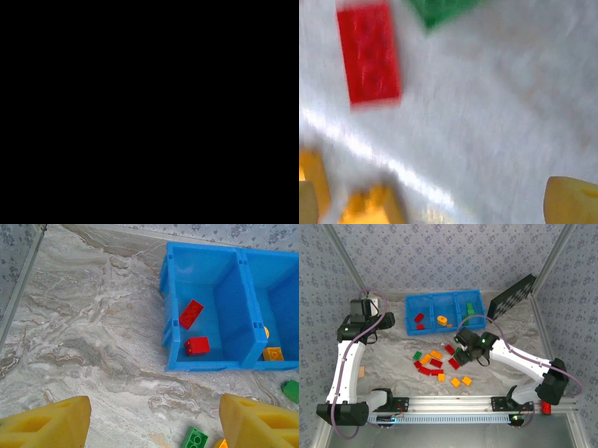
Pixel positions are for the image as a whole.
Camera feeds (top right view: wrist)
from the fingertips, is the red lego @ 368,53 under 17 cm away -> Yes.
